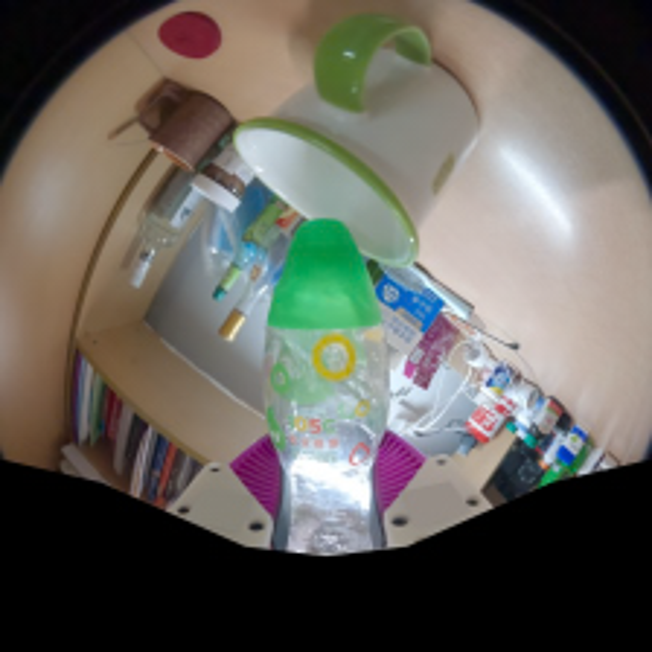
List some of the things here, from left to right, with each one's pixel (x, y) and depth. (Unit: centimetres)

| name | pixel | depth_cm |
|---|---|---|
| book | [138, 426] | 32.9 |
| book | [146, 446] | 32.7 |
| book | [161, 446] | 34.3 |
| small bottle | [179, 202] | 32.5 |
| small bottle | [225, 179] | 26.9 |
| small bottle | [269, 275] | 38.6 |

